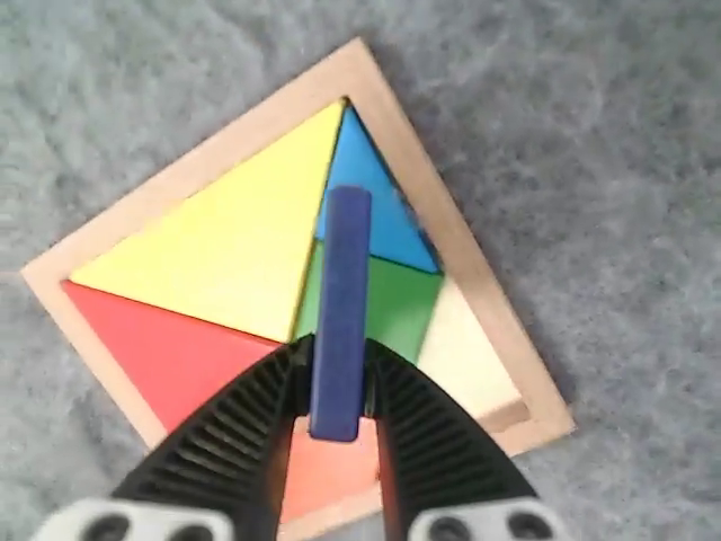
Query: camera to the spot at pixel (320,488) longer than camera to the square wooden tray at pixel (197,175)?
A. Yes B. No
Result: A. Yes
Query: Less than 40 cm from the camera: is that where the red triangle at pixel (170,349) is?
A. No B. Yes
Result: B. Yes
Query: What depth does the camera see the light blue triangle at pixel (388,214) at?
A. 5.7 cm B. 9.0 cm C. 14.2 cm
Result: C. 14.2 cm
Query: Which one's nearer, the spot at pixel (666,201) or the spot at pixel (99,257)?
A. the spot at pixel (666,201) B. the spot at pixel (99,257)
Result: A. the spot at pixel (666,201)
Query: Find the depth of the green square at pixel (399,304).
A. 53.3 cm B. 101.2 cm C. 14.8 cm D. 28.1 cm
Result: C. 14.8 cm
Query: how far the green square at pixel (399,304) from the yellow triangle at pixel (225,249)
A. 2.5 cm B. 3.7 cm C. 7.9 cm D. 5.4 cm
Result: D. 5.4 cm
